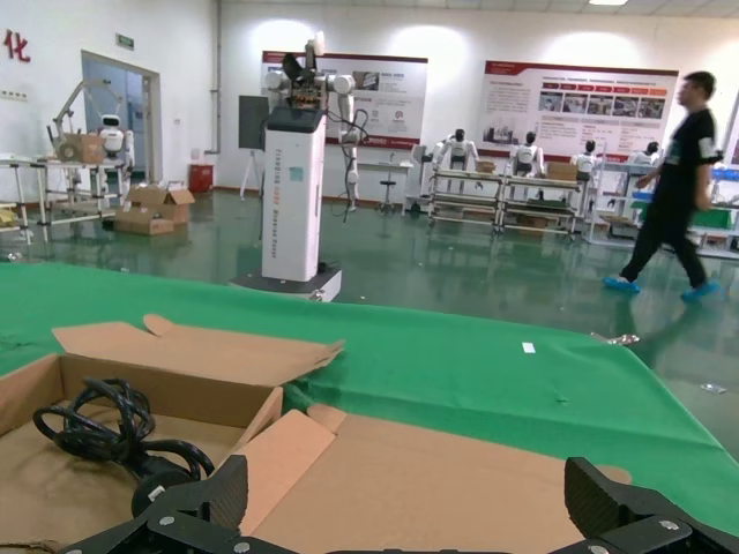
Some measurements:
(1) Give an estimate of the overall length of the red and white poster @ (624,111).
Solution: 246.9 centimetres.
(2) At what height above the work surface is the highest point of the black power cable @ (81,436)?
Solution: 6.2 centimetres.
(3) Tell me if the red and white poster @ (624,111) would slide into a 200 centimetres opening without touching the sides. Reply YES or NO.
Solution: YES.
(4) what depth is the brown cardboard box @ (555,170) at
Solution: 589.5 centimetres.
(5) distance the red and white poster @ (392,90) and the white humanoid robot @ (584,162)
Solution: 280.4 centimetres.
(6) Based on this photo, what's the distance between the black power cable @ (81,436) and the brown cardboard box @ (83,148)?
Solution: 499.1 centimetres.
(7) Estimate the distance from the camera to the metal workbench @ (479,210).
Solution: 630.7 centimetres.
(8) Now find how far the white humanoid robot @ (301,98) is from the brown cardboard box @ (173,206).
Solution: 297.4 centimetres.
